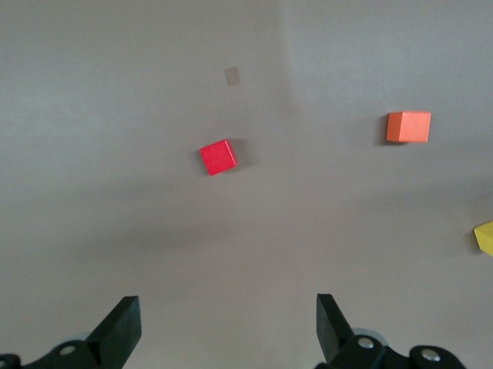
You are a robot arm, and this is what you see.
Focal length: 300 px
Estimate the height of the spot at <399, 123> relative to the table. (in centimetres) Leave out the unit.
3.9

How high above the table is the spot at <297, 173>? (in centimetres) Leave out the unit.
0.0

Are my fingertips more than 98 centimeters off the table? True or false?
false

